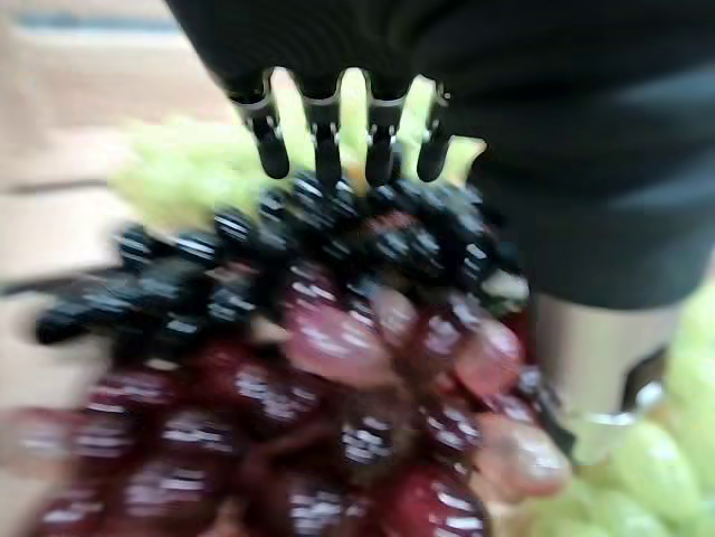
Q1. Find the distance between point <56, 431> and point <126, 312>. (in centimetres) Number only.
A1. 5

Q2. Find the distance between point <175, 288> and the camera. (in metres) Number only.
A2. 0.14

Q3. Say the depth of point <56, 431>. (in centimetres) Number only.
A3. 12

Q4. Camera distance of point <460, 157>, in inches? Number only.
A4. 8

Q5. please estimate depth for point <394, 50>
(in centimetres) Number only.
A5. 6

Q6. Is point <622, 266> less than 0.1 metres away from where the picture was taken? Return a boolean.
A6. True

